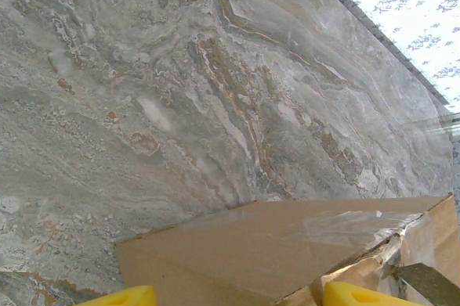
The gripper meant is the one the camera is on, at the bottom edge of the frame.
Distance, please: fingertips to the box at (244, 255).
A: 34 millimeters B: 141 millimeters C: 69 millimeters
A
